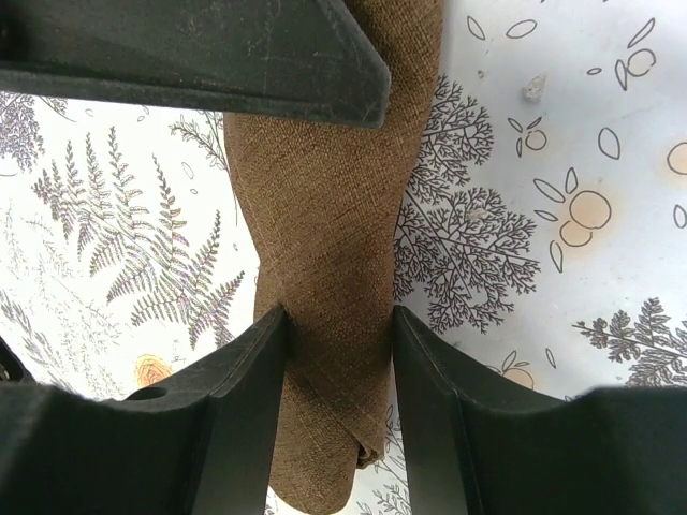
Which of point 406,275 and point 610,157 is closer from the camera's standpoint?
point 610,157

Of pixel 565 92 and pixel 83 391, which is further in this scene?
pixel 83 391

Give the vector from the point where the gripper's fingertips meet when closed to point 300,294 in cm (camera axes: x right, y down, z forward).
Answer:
(-1.3, -0.9, -1.5)

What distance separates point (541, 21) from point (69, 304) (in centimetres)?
28.4

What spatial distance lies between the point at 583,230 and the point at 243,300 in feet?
0.45

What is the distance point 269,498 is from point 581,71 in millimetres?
229

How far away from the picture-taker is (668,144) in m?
0.10

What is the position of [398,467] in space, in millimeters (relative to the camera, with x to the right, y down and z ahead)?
(23, 85, 173)

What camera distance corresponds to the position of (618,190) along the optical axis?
0.11 m

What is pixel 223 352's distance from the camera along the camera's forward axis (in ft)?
0.33

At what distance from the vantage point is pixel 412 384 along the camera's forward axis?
0.346 ft

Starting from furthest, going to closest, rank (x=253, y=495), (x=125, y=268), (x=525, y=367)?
1. (x=125, y=268)
2. (x=525, y=367)
3. (x=253, y=495)

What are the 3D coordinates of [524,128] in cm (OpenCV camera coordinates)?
(5.1, -3.8, 11.9)

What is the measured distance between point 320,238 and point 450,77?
0.06 metres

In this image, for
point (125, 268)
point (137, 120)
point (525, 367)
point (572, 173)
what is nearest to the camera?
point (572, 173)

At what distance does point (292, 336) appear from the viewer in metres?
0.14

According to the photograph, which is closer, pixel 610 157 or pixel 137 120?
pixel 610 157

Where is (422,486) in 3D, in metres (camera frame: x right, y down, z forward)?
(0.018, 0.050, 0.094)

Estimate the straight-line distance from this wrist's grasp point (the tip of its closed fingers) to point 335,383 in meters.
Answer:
0.02

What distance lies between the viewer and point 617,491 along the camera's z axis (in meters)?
0.03

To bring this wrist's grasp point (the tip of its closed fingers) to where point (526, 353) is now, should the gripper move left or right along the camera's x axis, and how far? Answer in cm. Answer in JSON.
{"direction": "right", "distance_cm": 6.0}

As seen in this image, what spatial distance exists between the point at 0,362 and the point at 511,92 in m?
0.40

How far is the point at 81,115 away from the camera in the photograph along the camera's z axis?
8.13 inches

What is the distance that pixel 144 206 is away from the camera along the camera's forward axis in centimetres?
20.2

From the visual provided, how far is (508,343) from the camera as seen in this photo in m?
0.14

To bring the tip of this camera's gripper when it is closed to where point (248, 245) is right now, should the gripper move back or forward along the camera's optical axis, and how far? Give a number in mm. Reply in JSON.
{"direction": "forward", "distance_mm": 29}

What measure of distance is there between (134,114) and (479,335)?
174 mm
